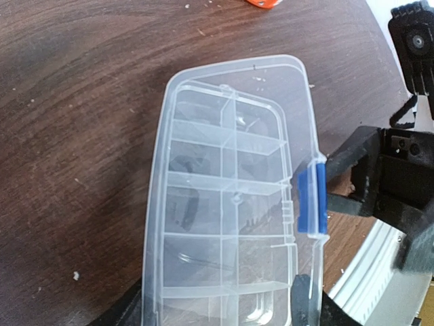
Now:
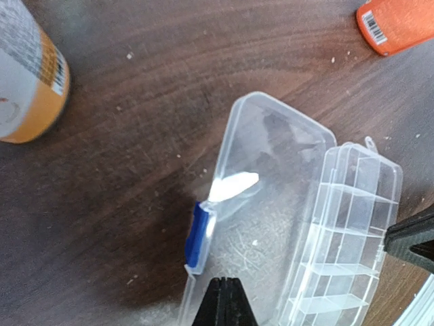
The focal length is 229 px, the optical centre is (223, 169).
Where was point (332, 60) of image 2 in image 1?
[186, 6]
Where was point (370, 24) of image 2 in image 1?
out of view
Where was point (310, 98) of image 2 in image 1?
[150, 36]
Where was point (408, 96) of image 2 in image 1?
[296, 47]
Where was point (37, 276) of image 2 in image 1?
out of view
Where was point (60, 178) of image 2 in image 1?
out of view
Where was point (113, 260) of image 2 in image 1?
out of view
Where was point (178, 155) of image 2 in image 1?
[14, 89]
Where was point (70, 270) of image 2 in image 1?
out of view
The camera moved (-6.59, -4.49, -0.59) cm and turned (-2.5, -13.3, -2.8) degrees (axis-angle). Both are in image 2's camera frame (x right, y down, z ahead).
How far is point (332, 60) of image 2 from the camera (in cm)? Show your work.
Match in image 1: (186, 6)
Lens distortion: too large to triangulate
Depth by eye: about 13.5 cm
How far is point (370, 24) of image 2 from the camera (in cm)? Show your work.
Match in image 1: out of view, so can't triangulate
Depth by eye: about 13.2 cm
